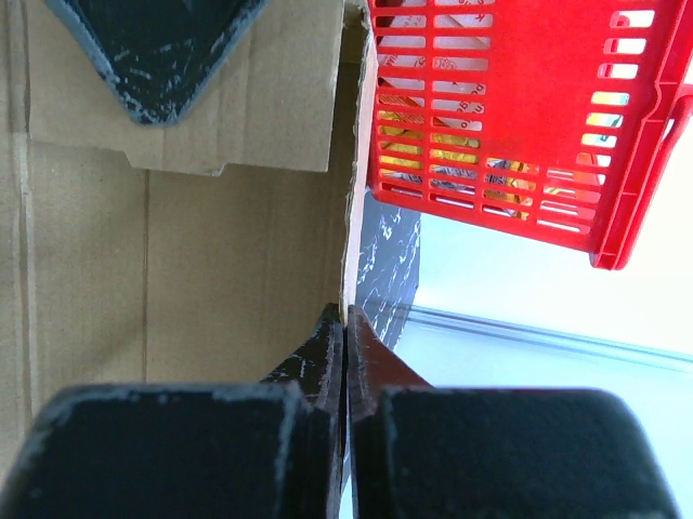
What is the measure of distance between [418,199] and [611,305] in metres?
0.517

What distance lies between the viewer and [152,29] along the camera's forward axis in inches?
3.36

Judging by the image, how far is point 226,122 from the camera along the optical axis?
99mm

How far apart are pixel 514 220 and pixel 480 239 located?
14.86 inches

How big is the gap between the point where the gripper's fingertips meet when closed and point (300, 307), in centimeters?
2.9

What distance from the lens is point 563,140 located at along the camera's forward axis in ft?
1.063

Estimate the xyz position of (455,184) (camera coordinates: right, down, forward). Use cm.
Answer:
(9.8, -7.5, 39.8)

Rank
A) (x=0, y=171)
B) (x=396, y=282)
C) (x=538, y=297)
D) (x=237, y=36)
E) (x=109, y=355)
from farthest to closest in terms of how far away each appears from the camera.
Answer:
(x=538, y=297), (x=396, y=282), (x=109, y=355), (x=0, y=171), (x=237, y=36)

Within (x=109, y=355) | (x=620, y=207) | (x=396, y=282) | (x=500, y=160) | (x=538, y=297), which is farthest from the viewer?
(x=538, y=297)

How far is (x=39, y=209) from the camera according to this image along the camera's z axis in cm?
12.7

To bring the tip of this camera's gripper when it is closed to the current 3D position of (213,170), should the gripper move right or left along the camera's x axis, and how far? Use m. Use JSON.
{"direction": "left", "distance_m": 0.031}

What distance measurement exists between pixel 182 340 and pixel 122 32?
0.125m

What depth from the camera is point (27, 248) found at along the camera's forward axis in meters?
0.126

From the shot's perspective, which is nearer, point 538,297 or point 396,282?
point 396,282

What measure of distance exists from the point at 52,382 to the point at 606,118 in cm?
36.2

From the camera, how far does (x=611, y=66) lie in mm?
290

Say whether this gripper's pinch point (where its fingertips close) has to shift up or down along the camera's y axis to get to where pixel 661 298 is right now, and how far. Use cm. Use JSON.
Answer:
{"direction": "down", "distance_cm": 3.8}

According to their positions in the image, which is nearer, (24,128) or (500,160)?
(24,128)

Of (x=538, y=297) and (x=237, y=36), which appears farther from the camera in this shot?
(x=538, y=297)

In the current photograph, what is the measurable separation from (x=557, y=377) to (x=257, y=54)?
780 mm

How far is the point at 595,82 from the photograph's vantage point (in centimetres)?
29.3

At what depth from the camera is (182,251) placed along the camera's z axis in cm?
17.1

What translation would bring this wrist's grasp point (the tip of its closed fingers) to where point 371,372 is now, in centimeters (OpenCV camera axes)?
(0.6, 0.3, -6.2)

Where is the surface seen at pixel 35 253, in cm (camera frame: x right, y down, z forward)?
(-9.6, -0.3, 12.8)

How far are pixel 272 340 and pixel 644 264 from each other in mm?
707

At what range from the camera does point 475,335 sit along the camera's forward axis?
82.6 cm

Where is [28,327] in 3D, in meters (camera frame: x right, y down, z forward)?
(-0.100, 0.020, 0.130)
